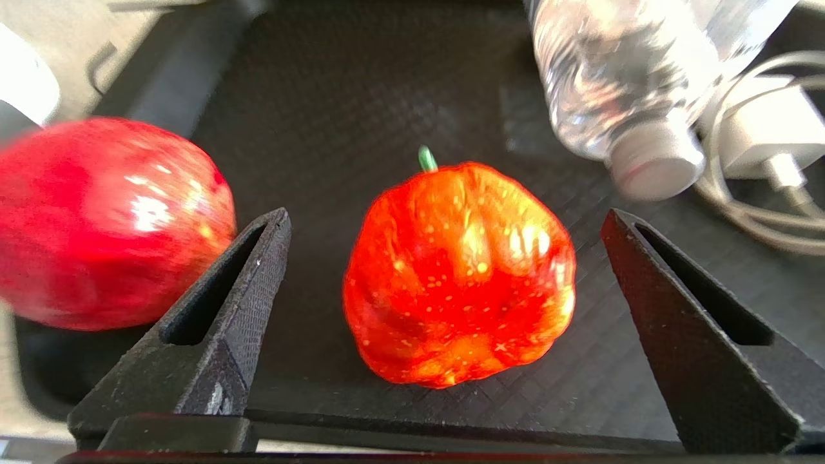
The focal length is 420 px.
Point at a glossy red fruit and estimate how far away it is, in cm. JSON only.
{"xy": [110, 222], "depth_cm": 13.9}
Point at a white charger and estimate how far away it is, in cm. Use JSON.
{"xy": [767, 138], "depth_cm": 18.1}
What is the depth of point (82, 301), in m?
0.15
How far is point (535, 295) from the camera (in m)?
0.11
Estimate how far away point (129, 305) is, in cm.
15.3
